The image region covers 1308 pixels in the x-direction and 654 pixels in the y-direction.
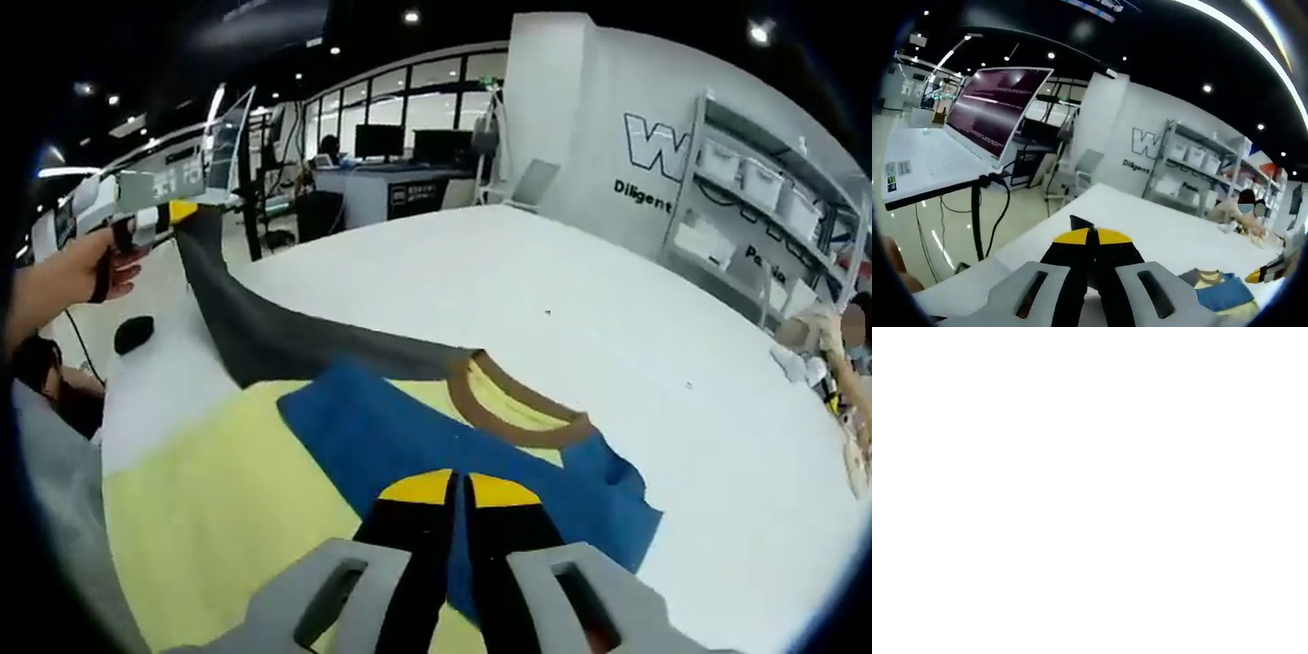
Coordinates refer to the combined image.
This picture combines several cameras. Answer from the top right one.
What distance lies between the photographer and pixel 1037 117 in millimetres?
3525

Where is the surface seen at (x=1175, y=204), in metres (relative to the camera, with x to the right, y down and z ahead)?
(1.546, 0.777, 2.333)

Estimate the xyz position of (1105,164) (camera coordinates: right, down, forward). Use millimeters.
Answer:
(238, 20, 2717)

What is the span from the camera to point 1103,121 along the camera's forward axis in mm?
2465

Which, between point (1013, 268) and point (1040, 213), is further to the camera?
point (1040, 213)

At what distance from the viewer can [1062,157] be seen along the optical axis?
2538mm

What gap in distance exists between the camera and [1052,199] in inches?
87.29

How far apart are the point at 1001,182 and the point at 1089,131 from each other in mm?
2363

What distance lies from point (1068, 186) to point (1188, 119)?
263.7 cm

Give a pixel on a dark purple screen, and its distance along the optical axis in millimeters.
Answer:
(998, 109), 251 millimeters

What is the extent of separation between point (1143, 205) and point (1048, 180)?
1942mm

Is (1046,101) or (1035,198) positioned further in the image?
(1046,101)

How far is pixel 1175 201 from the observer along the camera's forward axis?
2334mm

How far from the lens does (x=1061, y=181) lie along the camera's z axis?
2231mm

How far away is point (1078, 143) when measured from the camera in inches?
99.03

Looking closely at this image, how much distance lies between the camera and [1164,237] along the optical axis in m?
0.462

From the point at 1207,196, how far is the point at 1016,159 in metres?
3.003

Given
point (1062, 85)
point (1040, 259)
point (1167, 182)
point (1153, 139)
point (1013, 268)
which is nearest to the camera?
point (1013, 268)
